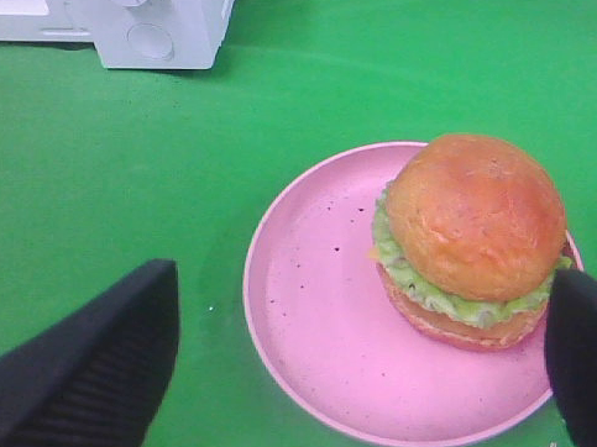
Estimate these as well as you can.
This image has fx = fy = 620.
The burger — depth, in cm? 31.6 centimetres
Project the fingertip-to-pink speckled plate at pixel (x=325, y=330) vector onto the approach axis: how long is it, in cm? 21.7 centimetres
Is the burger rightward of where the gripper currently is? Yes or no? yes
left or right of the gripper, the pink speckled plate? left
